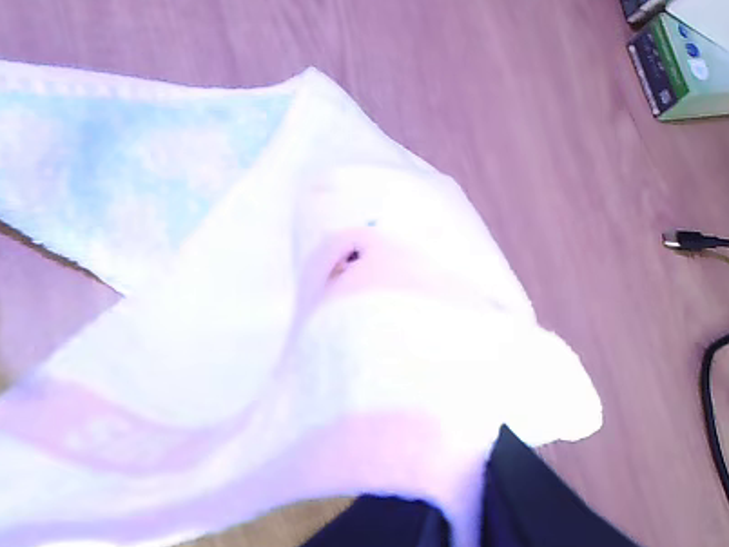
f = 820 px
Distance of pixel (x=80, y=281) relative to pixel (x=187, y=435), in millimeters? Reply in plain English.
68 millimeters or so.
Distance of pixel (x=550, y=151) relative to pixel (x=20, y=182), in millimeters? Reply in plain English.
239 millimeters or so.
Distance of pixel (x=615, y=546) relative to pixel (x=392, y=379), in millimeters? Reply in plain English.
47 millimeters or so.
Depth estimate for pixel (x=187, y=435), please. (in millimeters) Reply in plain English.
Depth: 282 millimeters.
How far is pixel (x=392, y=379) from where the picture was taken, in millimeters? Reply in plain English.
About 125 millimeters.
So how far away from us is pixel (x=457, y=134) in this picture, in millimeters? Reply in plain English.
Pixel (x=457, y=134) sits about 387 millimeters away.
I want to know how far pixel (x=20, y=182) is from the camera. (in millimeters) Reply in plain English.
Depth: 296 millimeters.
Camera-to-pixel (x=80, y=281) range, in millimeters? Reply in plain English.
Pixel (x=80, y=281) sits about 301 millimeters away.
